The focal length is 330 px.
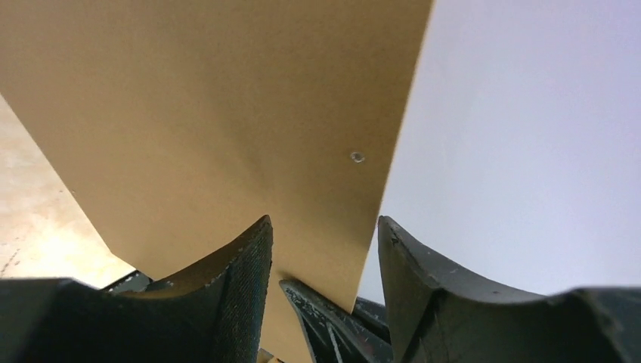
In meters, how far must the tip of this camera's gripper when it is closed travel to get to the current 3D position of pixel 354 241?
0.02

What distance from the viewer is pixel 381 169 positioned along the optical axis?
122 mm

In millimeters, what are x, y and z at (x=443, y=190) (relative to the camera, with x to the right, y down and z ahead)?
(228, 18, 633)

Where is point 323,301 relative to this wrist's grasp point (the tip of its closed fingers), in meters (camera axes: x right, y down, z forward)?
(-0.002, 0.051, 0.042)

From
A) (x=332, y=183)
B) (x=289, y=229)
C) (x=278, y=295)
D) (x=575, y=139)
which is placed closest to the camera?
(x=332, y=183)

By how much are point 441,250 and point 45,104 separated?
66.1 cm

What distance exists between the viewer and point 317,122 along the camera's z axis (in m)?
0.12

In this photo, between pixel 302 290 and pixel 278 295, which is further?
pixel 278 295

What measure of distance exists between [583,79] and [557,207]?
0.20 meters

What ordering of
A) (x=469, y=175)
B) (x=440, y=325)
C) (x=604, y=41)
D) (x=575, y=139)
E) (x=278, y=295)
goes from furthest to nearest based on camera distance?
1. (x=469, y=175)
2. (x=575, y=139)
3. (x=604, y=41)
4. (x=278, y=295)
5. (x=440, y=325)

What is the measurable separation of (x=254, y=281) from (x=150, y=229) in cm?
22.1

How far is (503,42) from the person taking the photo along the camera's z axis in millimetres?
502

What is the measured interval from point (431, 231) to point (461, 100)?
10.60 inches

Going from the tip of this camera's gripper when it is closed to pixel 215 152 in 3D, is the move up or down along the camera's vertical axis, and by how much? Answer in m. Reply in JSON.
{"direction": "up", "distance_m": 0.034}

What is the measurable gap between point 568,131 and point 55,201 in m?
0.67

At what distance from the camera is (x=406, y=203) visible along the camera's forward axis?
684mm

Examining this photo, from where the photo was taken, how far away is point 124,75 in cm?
16.3

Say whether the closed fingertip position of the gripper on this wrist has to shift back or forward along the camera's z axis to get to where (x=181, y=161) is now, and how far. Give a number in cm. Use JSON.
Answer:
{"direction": "forward", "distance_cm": 3.9}

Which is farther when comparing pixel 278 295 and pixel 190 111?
pixel 278 295

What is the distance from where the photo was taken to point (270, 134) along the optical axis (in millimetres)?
140

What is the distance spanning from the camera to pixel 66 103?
21.2 centimetres

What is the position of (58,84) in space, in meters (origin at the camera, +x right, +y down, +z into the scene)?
(-0.167, -0.061, 0.201)

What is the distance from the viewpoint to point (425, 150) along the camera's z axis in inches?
24.57

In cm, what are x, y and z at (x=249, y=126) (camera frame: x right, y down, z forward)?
(-3.4, -2.4, 14.3)

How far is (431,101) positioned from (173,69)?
0.52 meters

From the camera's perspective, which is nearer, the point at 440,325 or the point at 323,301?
the point at 440,325

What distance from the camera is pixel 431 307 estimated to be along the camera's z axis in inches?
2.82
